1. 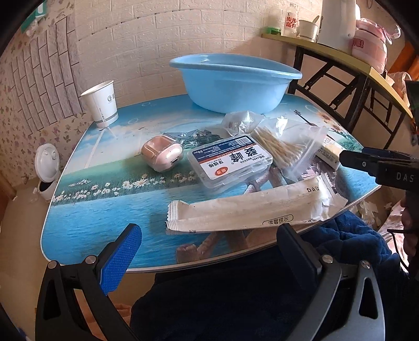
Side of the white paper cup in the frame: left.
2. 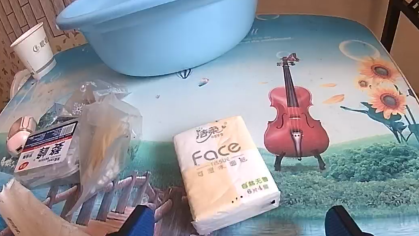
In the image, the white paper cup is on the left.
